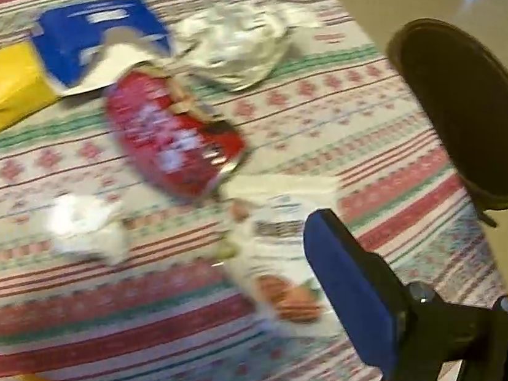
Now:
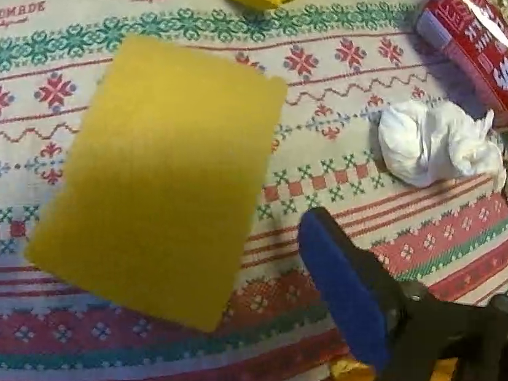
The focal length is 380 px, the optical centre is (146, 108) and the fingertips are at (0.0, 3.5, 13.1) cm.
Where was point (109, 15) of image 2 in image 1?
out of view
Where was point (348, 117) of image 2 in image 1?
[38, 208]
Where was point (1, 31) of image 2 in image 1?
out of view
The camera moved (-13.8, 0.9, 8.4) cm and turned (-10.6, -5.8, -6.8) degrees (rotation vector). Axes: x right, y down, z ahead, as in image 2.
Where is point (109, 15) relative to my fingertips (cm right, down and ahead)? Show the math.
Match in image 1: out of view, so can't triangulate
Estimated depth ~ 17.0 cm
Right of the camera = (x - centre x) * depth / focal length = (109 - 146) * 17.0 / 380 = -1.7 cm
Down from the camera = (y - centre y) * depth / focal length = (15 - 108) * 17.0 / 380 = -4.2 cm
From the fingertips = (right, down, depth) - fingertips = (-1.7, -4.2, 17.0) - (0.0, 3.5, 13.1) = (-1.7, -7.7, 3.9) cm
Would closing now pinch that exact spot? no
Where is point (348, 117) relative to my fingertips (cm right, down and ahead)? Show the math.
Match in image 1: (38, 208)
Lens distortion: too large to triangulate
Estimated depth ~ 15.0 cm
Right of the camera ~ 8.9 cm
Down from the camera ~ 0.4 cm
From the fingertips = (right, down, depth) - fingertips = (8.9, 0.4, 15.0) - (0.0, 3.5, 13.1) = (8.9, -3.1, 1.9) cm
Would closing now pinch that exact spot? no
